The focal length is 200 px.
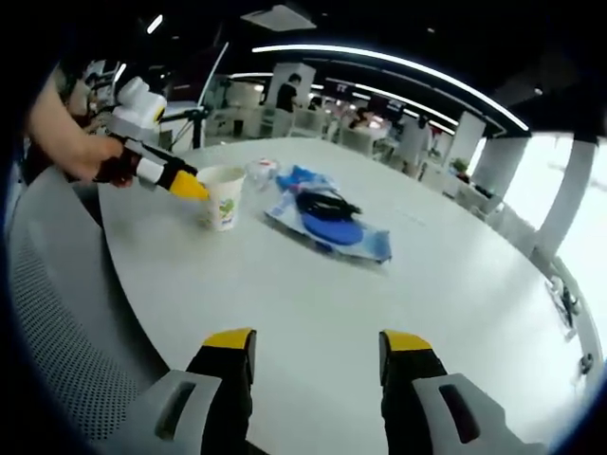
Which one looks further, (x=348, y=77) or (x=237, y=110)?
(x=348, y=77)

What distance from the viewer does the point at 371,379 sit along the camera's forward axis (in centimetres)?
15.7

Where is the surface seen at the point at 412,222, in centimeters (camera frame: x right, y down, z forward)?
(26.0, -3.8, 48.4)

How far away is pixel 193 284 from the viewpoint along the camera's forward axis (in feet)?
0.64

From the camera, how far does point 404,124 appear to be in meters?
2.27

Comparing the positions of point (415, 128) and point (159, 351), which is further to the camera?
point (415, 128)

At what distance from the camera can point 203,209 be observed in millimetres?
256

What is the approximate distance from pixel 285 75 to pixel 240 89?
1.25 m

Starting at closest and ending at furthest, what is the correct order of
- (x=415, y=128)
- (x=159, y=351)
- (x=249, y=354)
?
(x=249, y=354) < (x=159, y=351) < (x=415, y=128)

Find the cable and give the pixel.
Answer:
[325, 205]

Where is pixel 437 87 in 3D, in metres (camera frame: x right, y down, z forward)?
(3.044, -3.658, 3.175)

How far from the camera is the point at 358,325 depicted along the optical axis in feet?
0.69

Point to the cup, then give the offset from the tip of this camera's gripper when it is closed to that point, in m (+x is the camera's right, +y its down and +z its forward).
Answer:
(222, 203), offset (-0.134, -0.100, 0.121)

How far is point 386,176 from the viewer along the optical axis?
801 mm

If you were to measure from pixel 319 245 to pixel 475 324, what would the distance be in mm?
311

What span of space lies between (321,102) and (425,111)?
3.70 m

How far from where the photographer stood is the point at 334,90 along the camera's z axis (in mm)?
2842

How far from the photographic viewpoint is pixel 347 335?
0.644ft

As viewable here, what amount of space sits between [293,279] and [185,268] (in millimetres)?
137
